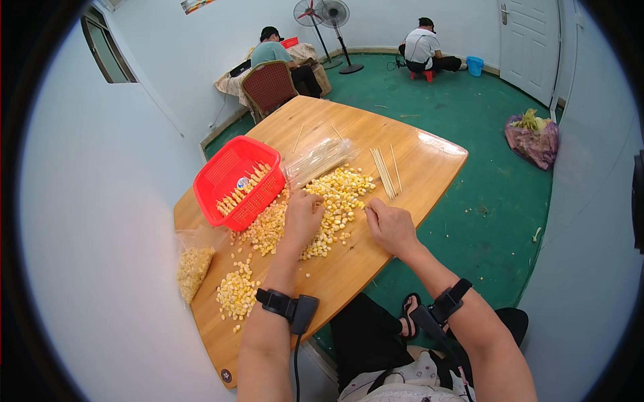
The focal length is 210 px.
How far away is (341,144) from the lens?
50.8cm

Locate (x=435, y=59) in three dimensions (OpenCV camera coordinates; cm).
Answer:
(121.0, -172.7, 181.9)

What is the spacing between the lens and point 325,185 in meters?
0.446

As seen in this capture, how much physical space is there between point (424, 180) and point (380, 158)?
12.1 centimetres

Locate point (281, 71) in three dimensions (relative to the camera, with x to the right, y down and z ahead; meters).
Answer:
(-0.427, -1.046, 1.363)

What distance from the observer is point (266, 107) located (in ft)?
5.453

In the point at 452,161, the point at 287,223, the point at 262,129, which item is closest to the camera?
the point at 287,223

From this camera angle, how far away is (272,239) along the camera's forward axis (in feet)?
1.386

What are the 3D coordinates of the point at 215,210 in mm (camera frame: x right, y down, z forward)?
(-340, 23, 513)

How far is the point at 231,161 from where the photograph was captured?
646 mm

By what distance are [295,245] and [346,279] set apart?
10.6cm

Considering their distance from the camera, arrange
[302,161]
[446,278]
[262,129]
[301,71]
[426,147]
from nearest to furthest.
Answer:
1. [446,278]
2. [426,147]
3. [302,161]
4. [262,129]
5. [301,71]

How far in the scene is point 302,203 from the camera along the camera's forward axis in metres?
0.359

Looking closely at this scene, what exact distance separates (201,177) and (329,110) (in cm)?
49.7

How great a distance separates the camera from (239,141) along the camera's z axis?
0.599 metres

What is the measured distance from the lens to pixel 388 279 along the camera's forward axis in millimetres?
1001

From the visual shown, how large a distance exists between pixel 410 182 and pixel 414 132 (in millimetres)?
174

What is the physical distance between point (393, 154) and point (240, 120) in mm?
3083

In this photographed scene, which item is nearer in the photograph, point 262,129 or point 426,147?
point 426,147

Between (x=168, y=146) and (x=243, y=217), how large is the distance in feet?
6.696

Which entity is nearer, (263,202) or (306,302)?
(306,302)

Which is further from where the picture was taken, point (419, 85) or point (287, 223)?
point (419, 85)

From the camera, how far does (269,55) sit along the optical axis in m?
1.439
